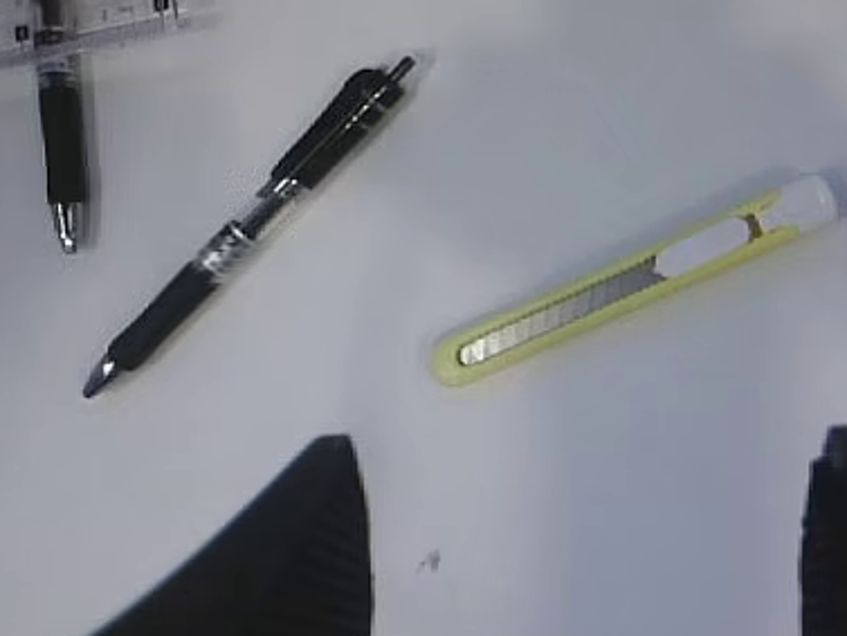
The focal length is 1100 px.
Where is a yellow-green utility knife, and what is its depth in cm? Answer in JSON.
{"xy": [791, 212], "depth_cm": 30.5}
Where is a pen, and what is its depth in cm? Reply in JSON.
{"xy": [362, 106], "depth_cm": 33.8}
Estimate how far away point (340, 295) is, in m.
0.34
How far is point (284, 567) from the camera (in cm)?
9.0
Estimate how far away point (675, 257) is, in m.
0.31
